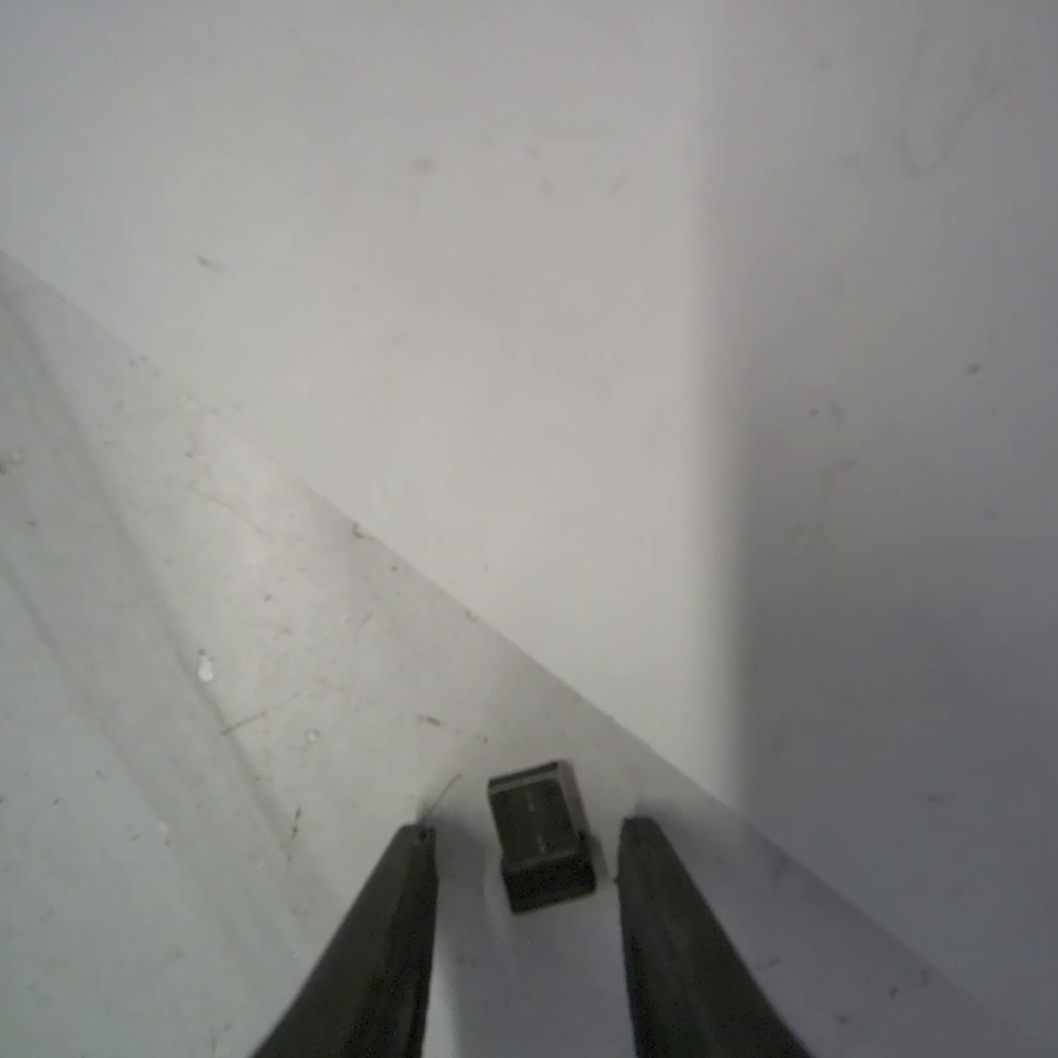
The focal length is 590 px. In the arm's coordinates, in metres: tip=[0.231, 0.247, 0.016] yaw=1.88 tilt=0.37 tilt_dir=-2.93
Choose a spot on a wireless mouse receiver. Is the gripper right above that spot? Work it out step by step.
Wireless mouse receiver: pixel (544, 838)
Going straight down, the gripper lands at: (525, 854)
Offset right in the picture: about 0.003 m
Offset up in the picture: about 0.002 m
Picture right, in the arm's axes = (cos(yaw), sin(yaw)) = (cos(1.88), sin(1.88)) = (-0.304, 0.953)
Picture up, in the arm's axes = (-sin(yaw), cos(yaw)) = (-0.953, -0.304)
Move = offset right * picture right + offset up * picture up = 0.003 * (-0.304, 0.953) + 0.002 * (-0.953, -0.304) = (-0.003, 0.002) m
New position = tip + move = (0.231, 0.247) + (-0.003, 0.002) = (0.228, 0.249) m
Length of the move = sqrt((-0.003)^2 + 0.002^2) = 0.004 m
Lined up (within 0.02 m)? 0.004 < 0.02, so yes
